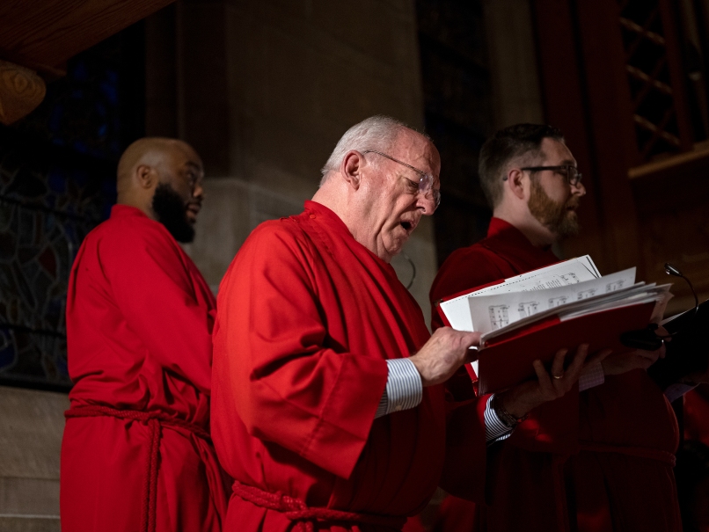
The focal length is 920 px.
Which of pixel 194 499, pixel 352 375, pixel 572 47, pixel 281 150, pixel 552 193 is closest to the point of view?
pixel 352 375

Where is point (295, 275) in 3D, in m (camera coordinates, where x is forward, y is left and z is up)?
(2.14, 0.14, -0.02)

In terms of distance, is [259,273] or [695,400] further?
[695,400]

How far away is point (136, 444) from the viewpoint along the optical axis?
112 inches

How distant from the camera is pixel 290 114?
5.18 metres

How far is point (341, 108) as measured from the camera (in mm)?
5543

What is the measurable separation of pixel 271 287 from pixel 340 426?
1.18 ft

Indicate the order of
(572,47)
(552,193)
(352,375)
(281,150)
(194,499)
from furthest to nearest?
(572,47)
(281,150)
(552,193)
(194,499)
(352,375)

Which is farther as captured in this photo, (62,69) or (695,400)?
(695,400)

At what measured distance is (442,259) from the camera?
6473 mm

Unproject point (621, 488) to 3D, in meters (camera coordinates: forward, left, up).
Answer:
(2.93, -0.85, -0.71)

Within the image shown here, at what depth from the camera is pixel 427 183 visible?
8.45 ft

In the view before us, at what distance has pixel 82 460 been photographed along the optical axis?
2.88 meters

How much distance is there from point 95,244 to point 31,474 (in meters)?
1.16

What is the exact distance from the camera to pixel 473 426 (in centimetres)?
251

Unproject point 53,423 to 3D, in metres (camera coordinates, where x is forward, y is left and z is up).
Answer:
(4.01, 1.32, -0.69)

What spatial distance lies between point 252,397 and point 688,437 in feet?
8.32

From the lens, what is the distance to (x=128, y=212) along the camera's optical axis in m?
3.50

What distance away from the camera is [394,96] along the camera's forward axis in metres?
5.98

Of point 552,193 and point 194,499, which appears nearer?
point 194,499

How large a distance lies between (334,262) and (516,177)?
1518mm

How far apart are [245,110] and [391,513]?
10.6ft

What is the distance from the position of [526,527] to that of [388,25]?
4.11m
